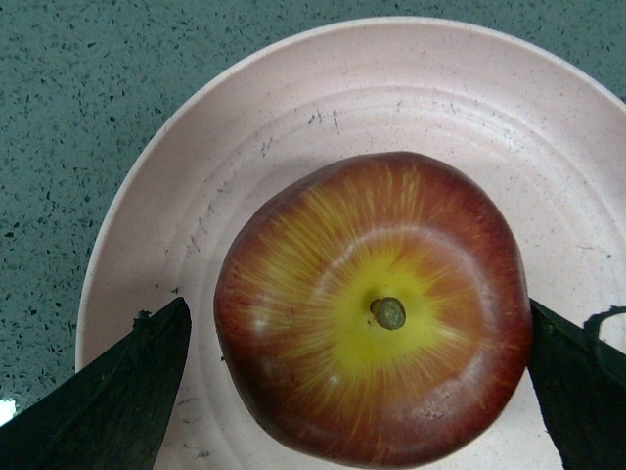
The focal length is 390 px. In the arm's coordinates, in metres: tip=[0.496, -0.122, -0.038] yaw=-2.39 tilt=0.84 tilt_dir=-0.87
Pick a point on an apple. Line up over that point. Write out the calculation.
Apple: pixel (377, 313)
Where the gripper would land: (351, 311)
Gap right in the picture ≈ 0.002 m
Gap up in the picture ≈ -0.004 m
Picture right, in the arm's axes = (cos(yaw), sin(yaw)) = (cos(-2.39), sin(-2.39)) = (-0.731, -0.683)
Picture up, in the arm's axes = (-sin(yaw), cos(yaw)) = (0.683, -0.731)
Move = gap right × picture right + gap up × picture up = 0.002 × (-0.731, -0.683) + (-0.004) × (0.683, -0.731) = (-0.004, 0.002) m
Target = tip + move = (0.496, -0.122) + (-0.004, 0.002) = (0.492, -0.120) m
Distance to move = √((-0.004)² + 0.002²) = 0.004 m
Lined up before the move (within 0.02 m)? 0.004 < 0.02, so yes
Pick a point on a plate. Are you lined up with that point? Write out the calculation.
Plate: pixel (294, 128)
Where the gripper would land: (351, 311)
Gap right in the picture ≈ -0.016 m
Gap up in the picture ≈ 0.072 m
Picture right, in the arm's axes = (cos(yaw), sin(yaw)) = (cos(-2.39), sin(-2.39)) = (-0.731, -0.683)
Picture up, in the arm's axes = (-sin(yaw), cos(yaw)) = (0.683, -0.731)
Move = gap right × picture right + gap up × picture up = -0.016 × (-0.731, -0.683) + 0.072 × (0.683, -0.731) = (0.061, -0.042) m
Target = tip + move = (0.496, -0.122) + (0.061, -0.042) = (0.557, -0.164) m
Distance to move = √(0.061² + (-0.042)²) = 0.074 m
Lined up (within 0.02 m)? 0.074 ≥ 0.02, so no
